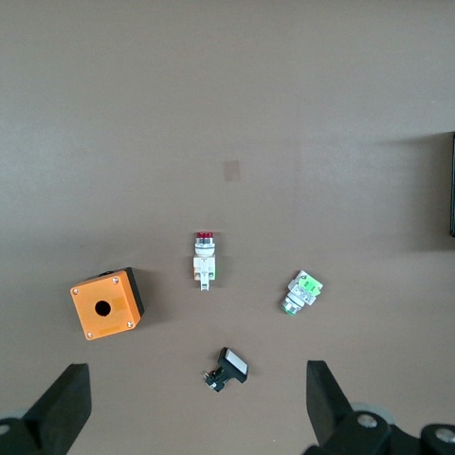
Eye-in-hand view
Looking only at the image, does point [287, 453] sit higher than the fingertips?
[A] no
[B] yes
A

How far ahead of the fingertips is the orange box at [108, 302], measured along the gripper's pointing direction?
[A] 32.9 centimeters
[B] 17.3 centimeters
A

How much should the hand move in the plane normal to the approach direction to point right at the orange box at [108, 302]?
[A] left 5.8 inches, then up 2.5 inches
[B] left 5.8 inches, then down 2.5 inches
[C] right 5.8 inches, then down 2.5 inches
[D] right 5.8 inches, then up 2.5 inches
B

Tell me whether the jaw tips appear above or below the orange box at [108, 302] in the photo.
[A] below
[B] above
A

